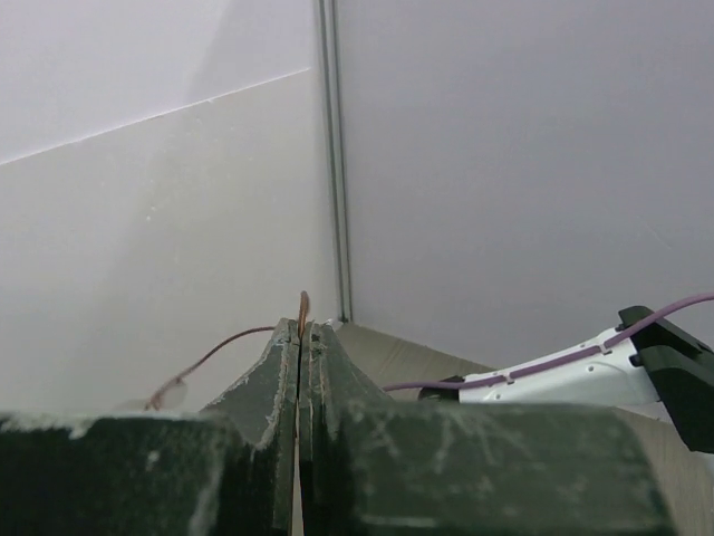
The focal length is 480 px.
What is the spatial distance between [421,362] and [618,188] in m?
0.494

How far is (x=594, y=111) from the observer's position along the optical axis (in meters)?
0.756

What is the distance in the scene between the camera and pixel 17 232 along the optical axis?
0.480 meters

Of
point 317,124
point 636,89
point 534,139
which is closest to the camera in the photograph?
point 636,89

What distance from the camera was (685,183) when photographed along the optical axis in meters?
0.747

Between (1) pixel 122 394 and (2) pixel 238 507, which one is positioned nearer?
(2) pixel 238 507

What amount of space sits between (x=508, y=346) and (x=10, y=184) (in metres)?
0.908

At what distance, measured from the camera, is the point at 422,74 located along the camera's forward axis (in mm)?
847

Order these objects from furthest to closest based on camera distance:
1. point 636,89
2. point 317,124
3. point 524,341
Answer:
point 524,341
point 317,124
point 636,89

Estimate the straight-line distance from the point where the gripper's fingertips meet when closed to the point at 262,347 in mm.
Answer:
819

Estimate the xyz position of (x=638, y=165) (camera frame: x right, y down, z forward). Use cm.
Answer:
(42.3, -15.4, 76.4)

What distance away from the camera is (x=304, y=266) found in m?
1.005

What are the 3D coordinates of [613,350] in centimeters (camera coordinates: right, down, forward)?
(24.4, 7.9, 48.4)

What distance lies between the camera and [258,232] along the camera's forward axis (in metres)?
0.843

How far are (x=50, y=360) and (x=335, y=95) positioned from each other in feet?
2.205

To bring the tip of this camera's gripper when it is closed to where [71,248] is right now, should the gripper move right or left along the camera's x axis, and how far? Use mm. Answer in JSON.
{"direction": "left", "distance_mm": 320}

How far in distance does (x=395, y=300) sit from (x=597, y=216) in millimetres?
453

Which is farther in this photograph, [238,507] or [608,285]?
[608,285]

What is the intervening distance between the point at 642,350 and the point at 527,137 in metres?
0.436

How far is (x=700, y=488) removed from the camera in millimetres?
782

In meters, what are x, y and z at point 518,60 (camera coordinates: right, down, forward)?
(0.248, -0.322, 0.770)

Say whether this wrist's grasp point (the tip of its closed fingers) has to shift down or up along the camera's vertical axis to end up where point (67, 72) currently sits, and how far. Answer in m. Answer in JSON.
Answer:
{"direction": "up", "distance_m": 0.230}

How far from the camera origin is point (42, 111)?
47.7 cm

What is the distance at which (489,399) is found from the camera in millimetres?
519

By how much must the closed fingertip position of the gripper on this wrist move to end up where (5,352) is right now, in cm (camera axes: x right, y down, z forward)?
(-37.1, 7.4, 34.6)

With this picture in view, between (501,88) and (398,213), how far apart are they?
308 millimetres
